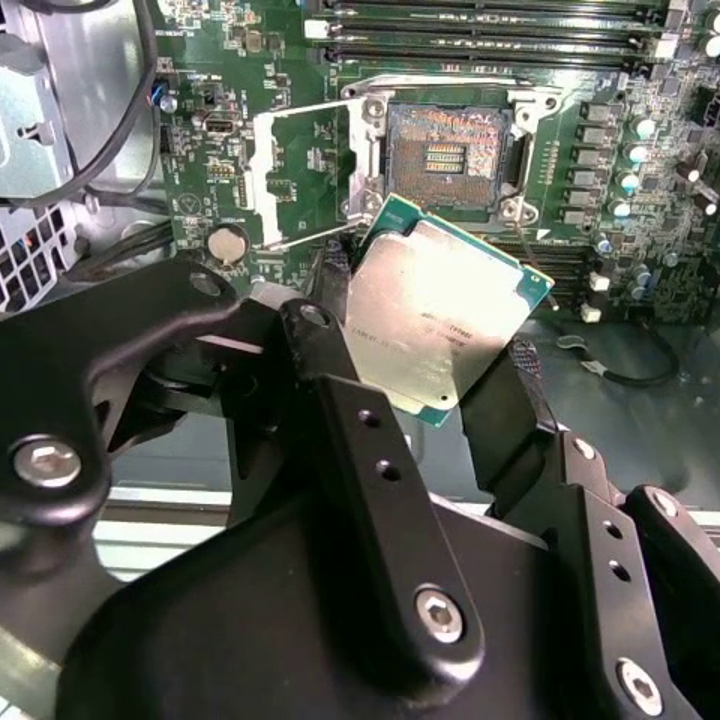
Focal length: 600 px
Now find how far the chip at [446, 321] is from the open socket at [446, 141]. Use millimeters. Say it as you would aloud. one hundred seventy-three millimetres
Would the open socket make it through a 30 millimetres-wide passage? no
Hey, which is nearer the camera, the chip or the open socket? the chip
